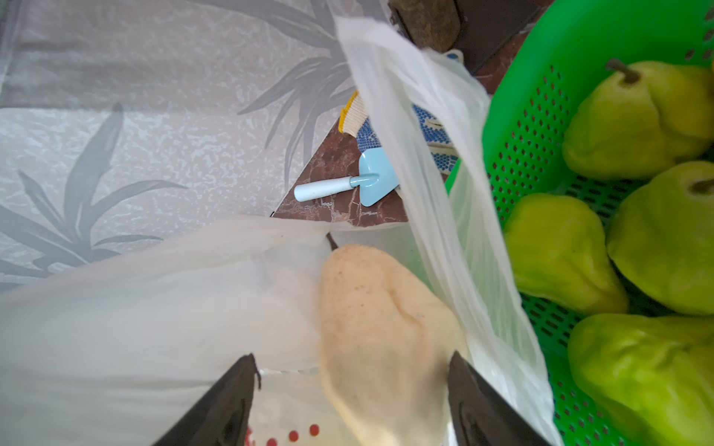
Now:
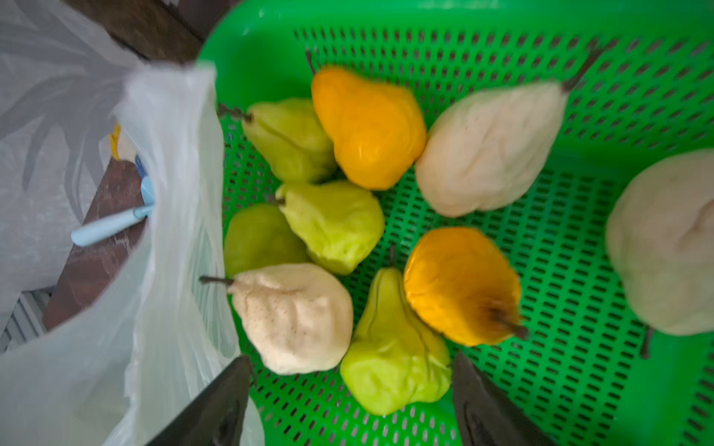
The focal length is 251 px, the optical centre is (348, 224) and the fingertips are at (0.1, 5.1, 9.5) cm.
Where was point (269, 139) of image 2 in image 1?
[643, 108]
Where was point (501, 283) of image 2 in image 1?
out of view
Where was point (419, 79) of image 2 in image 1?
out of view
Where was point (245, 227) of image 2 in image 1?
[558, 217]
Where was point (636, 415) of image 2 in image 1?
out of view
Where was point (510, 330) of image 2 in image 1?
out of view
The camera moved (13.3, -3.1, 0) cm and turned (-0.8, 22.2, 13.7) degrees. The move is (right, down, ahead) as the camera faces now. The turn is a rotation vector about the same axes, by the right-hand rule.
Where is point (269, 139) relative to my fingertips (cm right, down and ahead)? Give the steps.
Same point in image 1: (643, 108)
Lens distortion: small
Without the rotation = (643, 108) rotated by (0.8, -22.2, -13.7) degrees = (456, 94)
Shift in x = 456 - 269 = 187 px
Pixels from centre = 456 - 348 = 108 px
Depth = (focal length * move right - pixels from centre * move ahead) / shift = (251 * 13.3 - 108 * 0) / 187 = (3338.3 - 0) / 187 = 3338.3 / 187 = 17.9 cm
Right of the camera: about -5.7 cm
Down from the camera: about -5.7 cm
Offset = (right, down, depth) - fingertips = (-5.7, -5.7, 17.9) - (0.1, 5.1, 9.5) = (-5.8, -10.8, 8.4) cm
Between the fingers? no
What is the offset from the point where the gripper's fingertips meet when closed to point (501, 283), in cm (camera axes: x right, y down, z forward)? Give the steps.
Same point in image 1: out of view, so can't triangulate
Estimated depth: about 13.9 cm
Right of the camera: about 8.5 cm
Down from the camera: about 3.0 cm
Offset = (right, down, depth) - fingertips = (8.5, 3.0, 13.9) - (0.1, 5.1, 9.5) = (8.4, -2.1, 4.4) cm
Between the fingers? no
